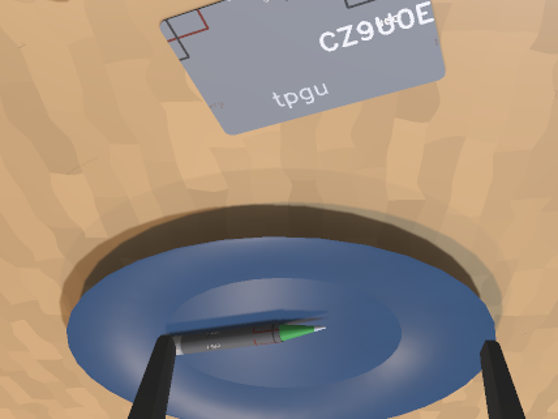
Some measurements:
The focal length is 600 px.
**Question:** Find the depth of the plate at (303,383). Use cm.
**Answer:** about 41.2 cm

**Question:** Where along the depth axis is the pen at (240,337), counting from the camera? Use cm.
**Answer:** about 34.4 cm

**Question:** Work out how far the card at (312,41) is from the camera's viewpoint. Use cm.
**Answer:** about 20.0 cm

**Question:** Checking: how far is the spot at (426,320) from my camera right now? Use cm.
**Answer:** about 33.0 cm

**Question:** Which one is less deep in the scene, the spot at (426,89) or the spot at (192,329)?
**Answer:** the spot at (426,89)

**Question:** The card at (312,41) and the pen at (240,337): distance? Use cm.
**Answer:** about 19.6 cm

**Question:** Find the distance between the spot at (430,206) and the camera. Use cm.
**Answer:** about 26.8 cm

